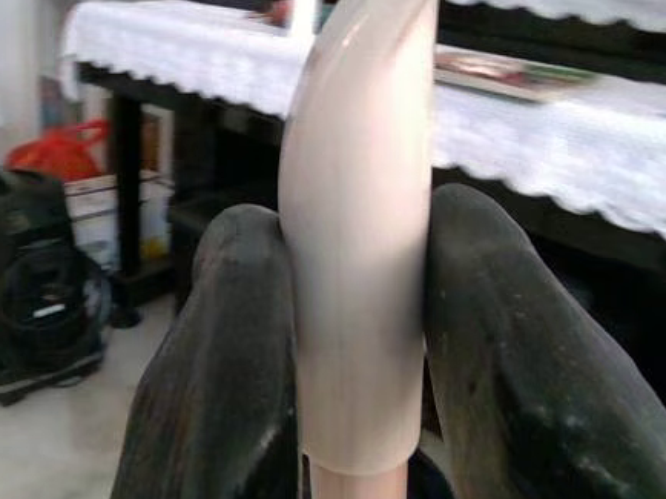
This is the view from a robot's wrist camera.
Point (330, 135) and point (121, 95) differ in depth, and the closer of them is point (330, 135).
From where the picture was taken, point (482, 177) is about 763 millimetres away.
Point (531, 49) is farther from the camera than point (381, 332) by 876 millimetres.
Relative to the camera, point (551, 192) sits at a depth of 722 millimetres.
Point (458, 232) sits 85 millimetres from the camera.
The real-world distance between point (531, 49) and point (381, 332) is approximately 979 millimetres.
